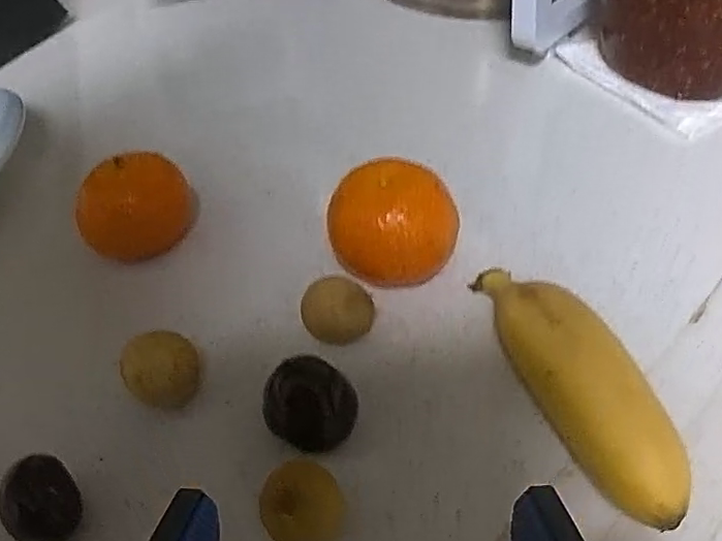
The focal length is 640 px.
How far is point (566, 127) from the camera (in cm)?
28.2
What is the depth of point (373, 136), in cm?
28.8
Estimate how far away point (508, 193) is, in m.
0.254
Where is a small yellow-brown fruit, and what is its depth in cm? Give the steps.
Pixel: (301, 503)
Edges: (258, 504), (346, 504)
Size in the image = 346 − 258 = 88 px
Physical size ≈ 2.3 cm
Distance = focal length × physical size / size in the image = 640 × 2.3 / 88 = 16.7 cm
